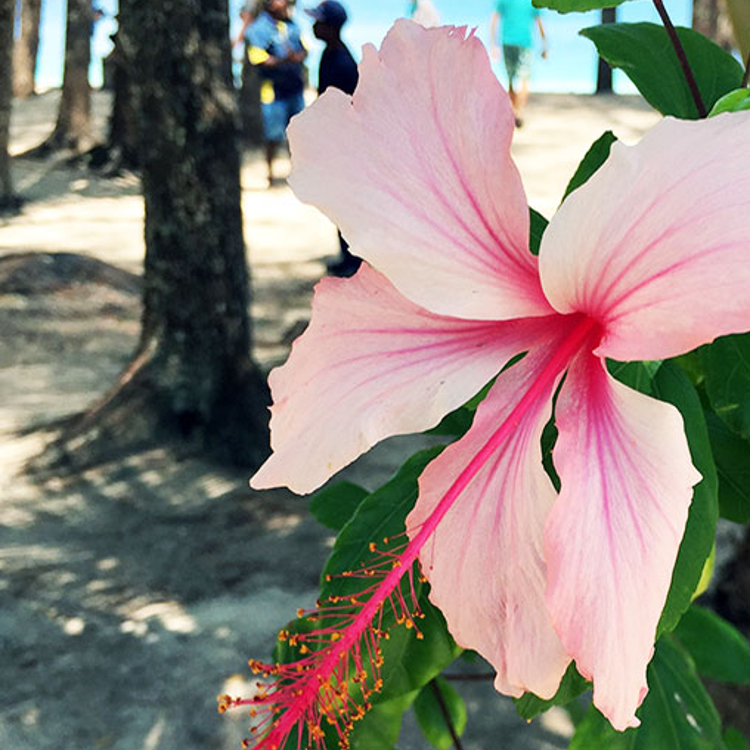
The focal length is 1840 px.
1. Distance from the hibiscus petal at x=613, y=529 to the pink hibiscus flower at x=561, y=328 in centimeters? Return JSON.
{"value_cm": 6.0}
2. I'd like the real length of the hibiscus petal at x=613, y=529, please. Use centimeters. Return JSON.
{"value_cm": 7.2}
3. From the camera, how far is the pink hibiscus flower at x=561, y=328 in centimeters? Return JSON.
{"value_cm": 40.9}
